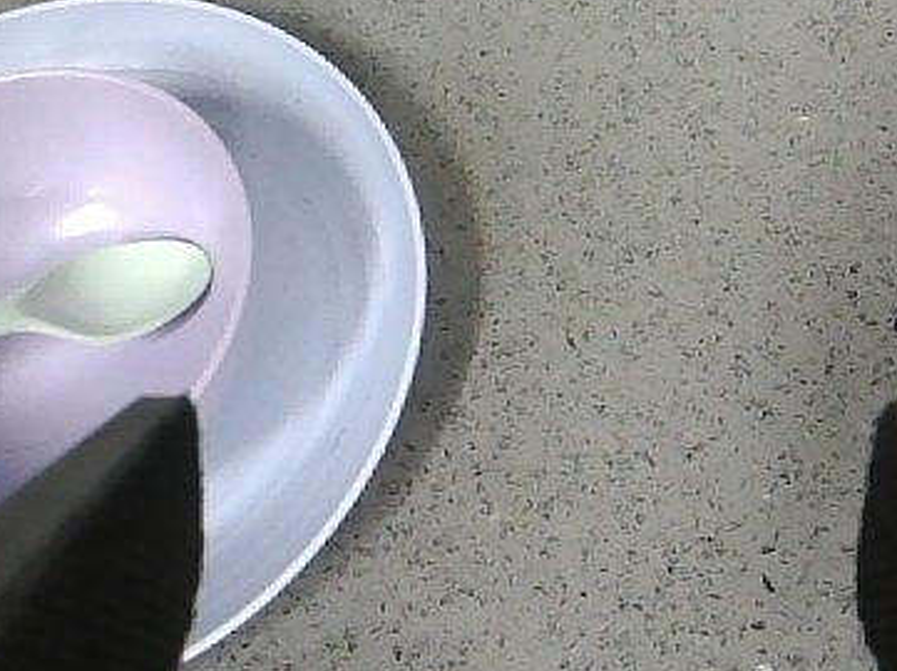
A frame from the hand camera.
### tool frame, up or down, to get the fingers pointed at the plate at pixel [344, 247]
In the gripper's own frame, the vertical direction toward the plate at pixel [344, 247] is down.

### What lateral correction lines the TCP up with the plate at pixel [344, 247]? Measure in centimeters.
For the fingers to line up with the plate at pixel [344, 247], the hand should shift 5.8 cm to the left.

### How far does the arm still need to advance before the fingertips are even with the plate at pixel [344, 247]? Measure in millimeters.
To be level with the plate at pixel [344, 247], the gripper must still advance 239 mm.

